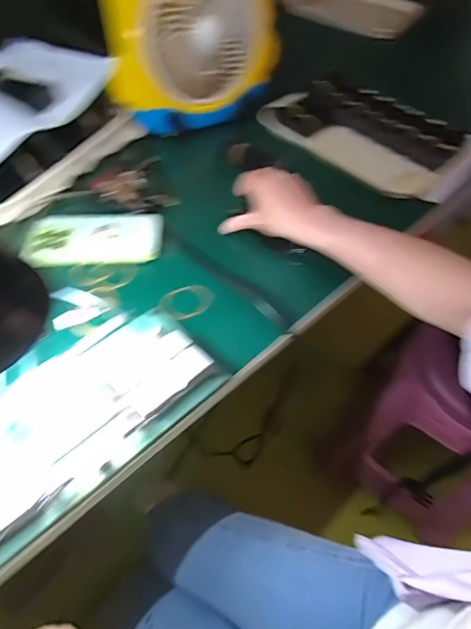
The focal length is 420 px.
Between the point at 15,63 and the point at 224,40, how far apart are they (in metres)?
0.313

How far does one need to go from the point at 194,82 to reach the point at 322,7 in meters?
0.913

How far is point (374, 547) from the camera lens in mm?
504

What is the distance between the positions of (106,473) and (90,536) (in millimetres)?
708

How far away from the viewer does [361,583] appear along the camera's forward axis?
19.70 inches

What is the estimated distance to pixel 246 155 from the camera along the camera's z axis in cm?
61.3

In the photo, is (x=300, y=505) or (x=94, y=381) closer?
(x=94, y=381)

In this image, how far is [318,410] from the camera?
0.970m

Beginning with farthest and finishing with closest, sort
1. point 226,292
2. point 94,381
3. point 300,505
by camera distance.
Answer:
point 300,505, point 226,292, point 94,381

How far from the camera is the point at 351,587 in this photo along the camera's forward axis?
0.498 meters

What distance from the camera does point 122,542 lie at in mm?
958

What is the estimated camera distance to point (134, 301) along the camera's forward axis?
1.633 ft

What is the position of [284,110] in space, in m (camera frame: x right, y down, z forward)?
(0.080, -0.335, 0.697)

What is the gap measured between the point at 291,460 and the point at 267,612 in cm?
52.4

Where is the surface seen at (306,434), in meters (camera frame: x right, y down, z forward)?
(0.167, 0.282, 0.997)

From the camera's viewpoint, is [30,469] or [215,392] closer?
[30,469]

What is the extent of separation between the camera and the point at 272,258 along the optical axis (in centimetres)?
54.0

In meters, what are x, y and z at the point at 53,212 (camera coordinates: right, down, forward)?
(-0.235, -0.131, 0.546)

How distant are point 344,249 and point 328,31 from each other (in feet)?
2.749

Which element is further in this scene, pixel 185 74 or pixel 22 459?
pixel 185 74

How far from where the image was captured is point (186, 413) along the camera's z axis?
0.410 m

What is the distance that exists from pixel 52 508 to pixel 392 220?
58.8cm

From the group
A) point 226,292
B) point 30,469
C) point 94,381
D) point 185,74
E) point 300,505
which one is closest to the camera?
point 30,469
